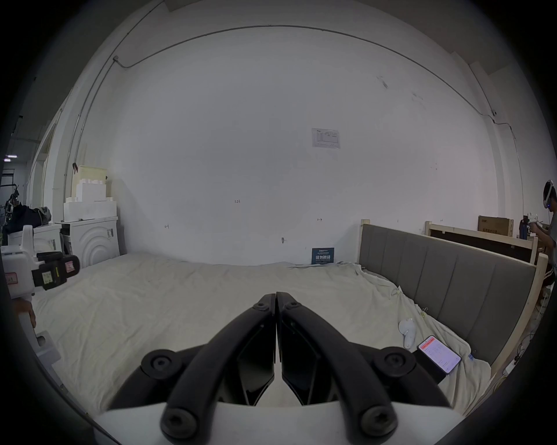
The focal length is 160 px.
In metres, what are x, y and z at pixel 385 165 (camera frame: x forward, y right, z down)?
(1.166, 0.910, -0.489)

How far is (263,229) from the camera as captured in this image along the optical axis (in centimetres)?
120.5

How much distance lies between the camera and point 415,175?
3.838 feet

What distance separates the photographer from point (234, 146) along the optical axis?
1.148 m

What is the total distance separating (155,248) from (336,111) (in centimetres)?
197.8

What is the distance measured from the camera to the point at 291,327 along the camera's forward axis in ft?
0.237

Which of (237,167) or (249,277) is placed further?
(237,167)

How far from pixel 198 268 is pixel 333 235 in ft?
3.301

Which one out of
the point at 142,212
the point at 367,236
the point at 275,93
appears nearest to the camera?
the point at 367,236

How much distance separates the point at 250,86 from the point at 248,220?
117.1 centimetres

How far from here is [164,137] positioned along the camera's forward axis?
112.5 cm

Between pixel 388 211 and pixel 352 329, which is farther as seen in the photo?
pixel 388 211

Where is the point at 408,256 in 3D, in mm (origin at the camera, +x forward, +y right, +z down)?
(596, 595, 154)

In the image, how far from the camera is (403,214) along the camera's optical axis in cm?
120.4

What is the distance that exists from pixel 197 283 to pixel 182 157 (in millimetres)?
1010

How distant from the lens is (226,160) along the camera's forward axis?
1.157 metres

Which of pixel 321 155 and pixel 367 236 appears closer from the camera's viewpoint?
pixel 367 236

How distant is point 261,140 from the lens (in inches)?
45.10

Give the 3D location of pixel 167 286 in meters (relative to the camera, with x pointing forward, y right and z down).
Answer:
(0.692, -0.583, 0.334)

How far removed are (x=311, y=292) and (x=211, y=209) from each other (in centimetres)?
91.5

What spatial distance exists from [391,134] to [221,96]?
5.087 ft

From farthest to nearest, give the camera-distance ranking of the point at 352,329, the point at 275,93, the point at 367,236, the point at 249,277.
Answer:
1. the point at 275,93
2. the point at 367,236
3. the point at 249,277
4. the point at 352,329

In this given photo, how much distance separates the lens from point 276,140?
3.761 ft
